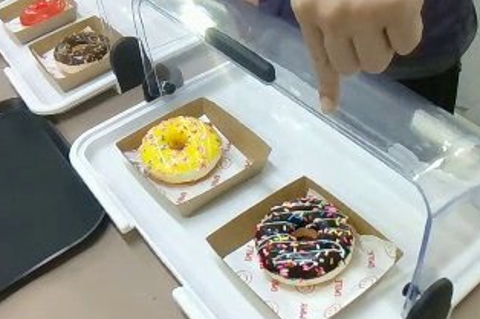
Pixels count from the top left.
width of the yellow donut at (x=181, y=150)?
9 centimetres.

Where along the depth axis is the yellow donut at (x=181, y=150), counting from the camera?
62 centimetres.

